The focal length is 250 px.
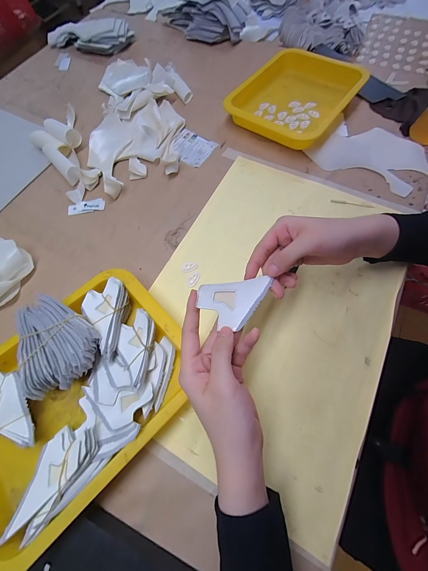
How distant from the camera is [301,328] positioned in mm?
354

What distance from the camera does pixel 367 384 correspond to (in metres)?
0.325

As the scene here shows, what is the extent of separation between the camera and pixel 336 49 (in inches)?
22.60

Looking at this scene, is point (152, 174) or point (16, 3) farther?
point (16, 3)

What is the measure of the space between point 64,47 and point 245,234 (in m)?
0.715

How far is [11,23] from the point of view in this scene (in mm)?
1226

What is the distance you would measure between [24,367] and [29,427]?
60 millimetres

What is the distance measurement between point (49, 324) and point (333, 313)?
35.7cm

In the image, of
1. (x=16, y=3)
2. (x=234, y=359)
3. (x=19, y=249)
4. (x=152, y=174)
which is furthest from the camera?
(x=16, y=3)

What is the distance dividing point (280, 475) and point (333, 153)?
1.586 ft

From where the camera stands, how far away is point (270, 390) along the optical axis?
1.088 feet

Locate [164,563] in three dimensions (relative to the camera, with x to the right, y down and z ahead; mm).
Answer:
(-47, 258, 277)

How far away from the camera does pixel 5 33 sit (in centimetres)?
121.3

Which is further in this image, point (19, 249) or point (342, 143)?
point (342, 143)

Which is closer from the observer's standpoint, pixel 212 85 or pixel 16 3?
pixel 212 85

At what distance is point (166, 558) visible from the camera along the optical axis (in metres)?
0.282

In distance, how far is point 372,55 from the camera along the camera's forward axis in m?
0.573

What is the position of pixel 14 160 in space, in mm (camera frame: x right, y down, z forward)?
(-403, -256, 477)

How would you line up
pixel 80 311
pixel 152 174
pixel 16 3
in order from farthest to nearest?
pixel 16 3 > pixel 152 174 > pixel 80 311

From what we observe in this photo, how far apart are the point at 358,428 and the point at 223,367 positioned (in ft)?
0.641

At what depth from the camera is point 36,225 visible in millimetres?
422

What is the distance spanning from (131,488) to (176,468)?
5.2 cm

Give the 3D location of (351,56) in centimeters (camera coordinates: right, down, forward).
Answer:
(36.2, -60.2, 59.6)
